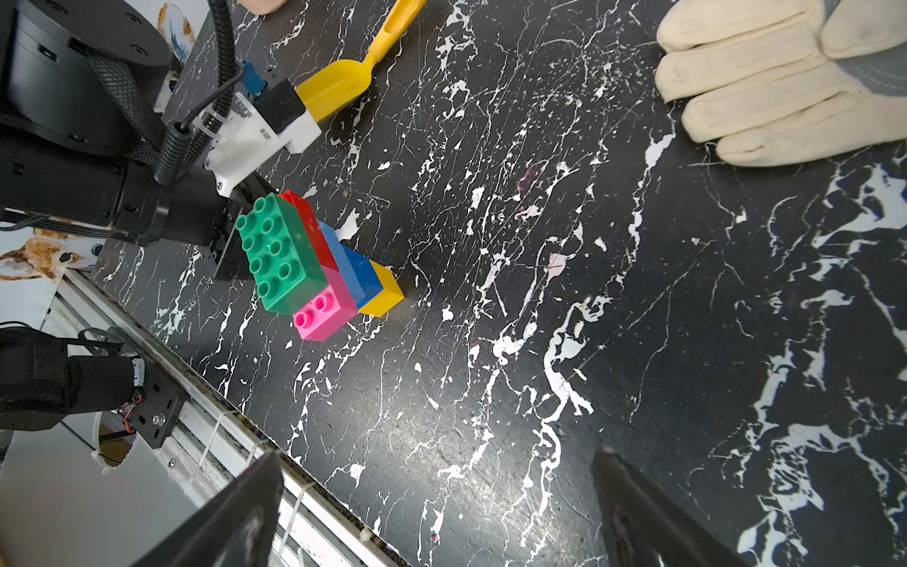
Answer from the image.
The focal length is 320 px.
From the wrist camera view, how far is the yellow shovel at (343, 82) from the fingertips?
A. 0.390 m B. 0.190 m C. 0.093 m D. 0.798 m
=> A
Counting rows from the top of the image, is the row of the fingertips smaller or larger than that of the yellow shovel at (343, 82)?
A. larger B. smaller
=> A
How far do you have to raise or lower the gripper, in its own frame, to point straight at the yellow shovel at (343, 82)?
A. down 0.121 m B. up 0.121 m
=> B
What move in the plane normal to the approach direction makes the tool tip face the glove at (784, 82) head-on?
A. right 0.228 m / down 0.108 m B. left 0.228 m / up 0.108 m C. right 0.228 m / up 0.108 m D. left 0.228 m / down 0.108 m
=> C
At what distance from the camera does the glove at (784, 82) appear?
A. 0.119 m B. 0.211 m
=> B
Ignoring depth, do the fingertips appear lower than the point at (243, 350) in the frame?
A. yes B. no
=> A
